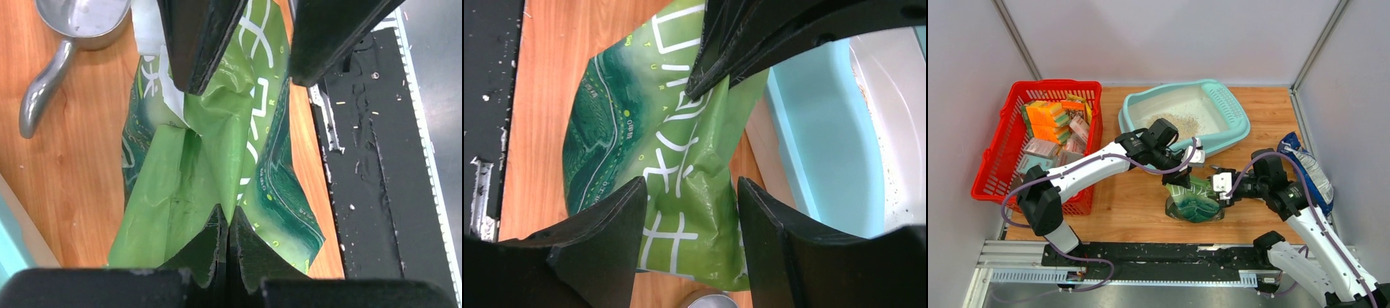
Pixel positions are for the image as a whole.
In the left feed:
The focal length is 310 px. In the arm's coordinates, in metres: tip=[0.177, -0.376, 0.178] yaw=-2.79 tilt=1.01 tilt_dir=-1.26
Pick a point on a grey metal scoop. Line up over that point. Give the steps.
Grey metal scoop: pixel (58, 60)
Where the gripper would land: (214, 212)
Gap right in the image ≈ -0.143 m
Gap up in the image ≈ 0.130 m
Image right, in the arm's axes = (cos(yaw), sin(yaw)) = (cos(-2.79), sin(-2.79)) = (-0.939, -0.344)
Image up, in the arm's axes = (-sin(yaw), cos(yaw)) = (0.344, -0.939)
Move = gap right × image right + gap up × image up = -0.143 × (-0.939, -0.344) + 0.130 × (0.344, -0.939) = (0.179, -0.073) m
Target = tip + move = (0.177, -0.376) + (0.179, -0.073) = (0.356, -0.449) m
Distance to move = √(0.179² + (-0.073)²) = 0.193 m
Lined up to begin with (within 0.02 m)? 0.193 ≥ 0.02, so no
